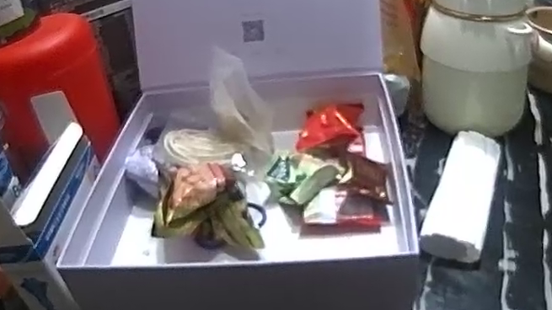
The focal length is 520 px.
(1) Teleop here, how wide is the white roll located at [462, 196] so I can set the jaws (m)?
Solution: My estimate is 0.044 m.
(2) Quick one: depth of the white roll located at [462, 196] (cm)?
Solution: The white roll located at [462, 196] sits about 36.9 cm away.
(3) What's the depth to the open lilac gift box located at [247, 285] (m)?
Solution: 0.292 m, roughly.
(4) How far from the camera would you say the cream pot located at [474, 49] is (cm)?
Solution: I'd estimate 39.3 cm.
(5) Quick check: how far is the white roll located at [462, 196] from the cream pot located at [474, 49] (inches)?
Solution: ~4.8 in
